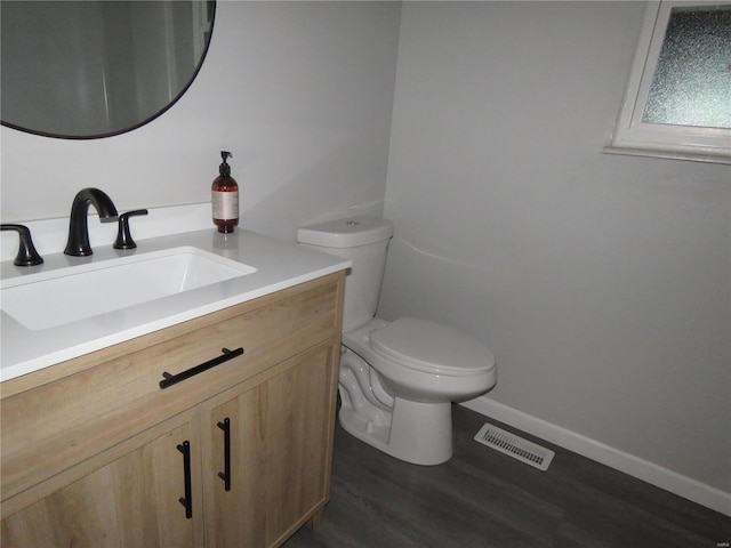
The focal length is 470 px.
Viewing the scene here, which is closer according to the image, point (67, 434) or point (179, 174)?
point (67, 434)

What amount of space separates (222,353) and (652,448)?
171 cm

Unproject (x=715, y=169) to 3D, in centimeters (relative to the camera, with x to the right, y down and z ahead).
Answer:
(113, -34, 151)

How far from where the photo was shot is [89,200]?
1.02 meters

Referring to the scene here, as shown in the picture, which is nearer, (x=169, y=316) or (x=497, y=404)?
(x=169, y=316)

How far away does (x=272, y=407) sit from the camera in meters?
1.16

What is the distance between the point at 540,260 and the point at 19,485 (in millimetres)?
1734

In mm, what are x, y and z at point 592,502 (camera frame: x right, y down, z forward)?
(830, 838, 1712)

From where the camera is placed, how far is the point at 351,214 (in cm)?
203

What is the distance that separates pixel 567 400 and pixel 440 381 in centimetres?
69

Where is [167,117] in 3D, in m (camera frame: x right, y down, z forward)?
(-0.53, -0.42, 1.26)

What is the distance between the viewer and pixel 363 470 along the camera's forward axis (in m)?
1.78

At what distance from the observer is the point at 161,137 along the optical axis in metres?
1.26

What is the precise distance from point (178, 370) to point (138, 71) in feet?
2.61

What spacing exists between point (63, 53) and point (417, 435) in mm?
1620

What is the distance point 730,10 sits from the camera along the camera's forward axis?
4.72 feet

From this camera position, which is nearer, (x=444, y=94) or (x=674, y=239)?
(x=674, y=239)

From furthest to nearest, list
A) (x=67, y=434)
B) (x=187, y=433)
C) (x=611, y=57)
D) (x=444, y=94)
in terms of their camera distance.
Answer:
(x=444, y=94) → (x=611, y=57) → (x=187, y=433) → (x=67, y=434)

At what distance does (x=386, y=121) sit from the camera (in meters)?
2.09

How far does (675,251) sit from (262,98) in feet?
4.89

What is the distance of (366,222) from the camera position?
193 cm

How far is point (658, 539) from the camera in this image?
1.57 m

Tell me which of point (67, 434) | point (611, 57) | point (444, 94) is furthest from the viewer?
point (444, 94)
